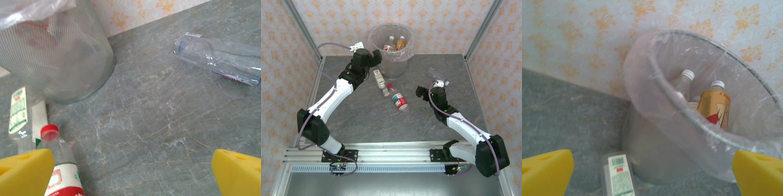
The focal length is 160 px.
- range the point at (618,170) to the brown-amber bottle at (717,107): 23.3 cm
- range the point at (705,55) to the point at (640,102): 22.5 cm
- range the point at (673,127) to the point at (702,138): 3.7 cm
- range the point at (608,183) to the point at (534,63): 40.2 cm
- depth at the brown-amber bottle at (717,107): 31.9 cm
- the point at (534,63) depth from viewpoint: 46.2 cm
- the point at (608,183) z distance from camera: 30.5 cm
